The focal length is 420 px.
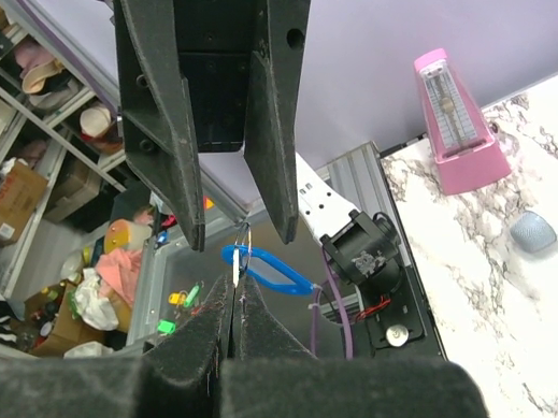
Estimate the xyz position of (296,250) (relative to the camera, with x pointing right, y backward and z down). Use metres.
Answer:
(0.030, -0.747, 0.074)

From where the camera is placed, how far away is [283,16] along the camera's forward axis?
0.170 m

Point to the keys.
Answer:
(237,265)

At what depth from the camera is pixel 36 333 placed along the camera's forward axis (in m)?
1.924

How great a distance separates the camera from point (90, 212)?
286.8cm

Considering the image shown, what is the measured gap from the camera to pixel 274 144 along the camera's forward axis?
16.9 centimetres

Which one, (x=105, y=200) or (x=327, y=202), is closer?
(x=327, y=202)

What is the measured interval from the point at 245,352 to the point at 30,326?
225.0 cm

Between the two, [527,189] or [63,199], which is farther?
[63,199]

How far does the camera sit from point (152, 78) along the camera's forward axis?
0.150 metres

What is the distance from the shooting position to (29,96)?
223.0 cm

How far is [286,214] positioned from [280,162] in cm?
2.0

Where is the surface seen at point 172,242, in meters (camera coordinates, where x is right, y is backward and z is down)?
(-0.249, -0.972, 0.078)

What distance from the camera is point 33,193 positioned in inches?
87.46

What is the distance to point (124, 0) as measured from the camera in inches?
5.77

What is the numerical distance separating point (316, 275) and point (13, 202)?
2.016 m

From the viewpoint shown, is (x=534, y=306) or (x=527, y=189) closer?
(x=534, y=306)

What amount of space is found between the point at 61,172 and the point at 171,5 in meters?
2.741
